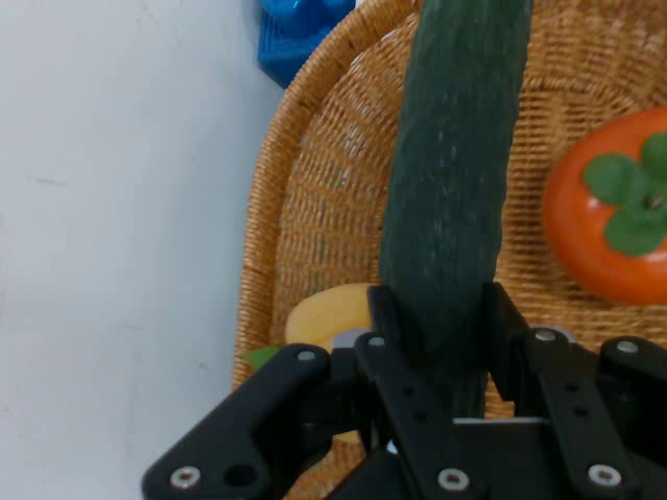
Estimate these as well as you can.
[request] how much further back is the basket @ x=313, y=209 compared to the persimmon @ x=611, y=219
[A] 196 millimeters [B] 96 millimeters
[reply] [B] 96 millimeters
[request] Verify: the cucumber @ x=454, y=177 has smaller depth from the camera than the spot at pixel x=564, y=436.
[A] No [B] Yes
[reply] [A] No
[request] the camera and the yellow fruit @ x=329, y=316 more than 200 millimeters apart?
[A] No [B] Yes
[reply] [B] Yes
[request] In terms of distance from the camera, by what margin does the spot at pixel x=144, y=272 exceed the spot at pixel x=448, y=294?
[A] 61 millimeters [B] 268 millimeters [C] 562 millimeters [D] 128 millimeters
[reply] [B] 268 millimeters
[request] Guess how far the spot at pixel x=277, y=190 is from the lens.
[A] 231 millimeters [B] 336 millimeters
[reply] [B] 336 millimeters
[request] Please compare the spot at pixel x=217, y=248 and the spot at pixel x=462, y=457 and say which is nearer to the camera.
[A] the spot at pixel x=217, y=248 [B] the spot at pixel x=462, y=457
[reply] [B] the spot at pixel x=462, y=457
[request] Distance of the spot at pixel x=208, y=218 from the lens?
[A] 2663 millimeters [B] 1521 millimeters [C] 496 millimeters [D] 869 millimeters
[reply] [C] 496 millimeters
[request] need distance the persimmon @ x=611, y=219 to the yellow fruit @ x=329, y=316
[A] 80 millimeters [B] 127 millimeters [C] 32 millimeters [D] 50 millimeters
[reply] [B] 127 millimeters
